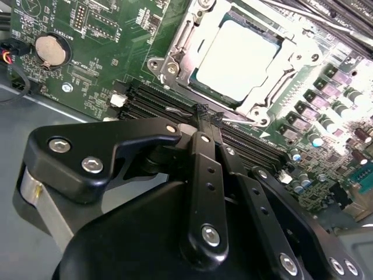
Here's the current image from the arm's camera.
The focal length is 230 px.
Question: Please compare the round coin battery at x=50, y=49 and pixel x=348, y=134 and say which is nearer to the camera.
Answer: The round coin battery at x=50, y=49.

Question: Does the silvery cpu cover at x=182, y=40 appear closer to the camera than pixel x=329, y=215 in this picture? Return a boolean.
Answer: True

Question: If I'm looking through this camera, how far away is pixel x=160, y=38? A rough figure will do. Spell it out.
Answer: Fifteen centimetres.

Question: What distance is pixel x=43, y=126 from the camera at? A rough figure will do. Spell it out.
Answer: Eight centimetres.

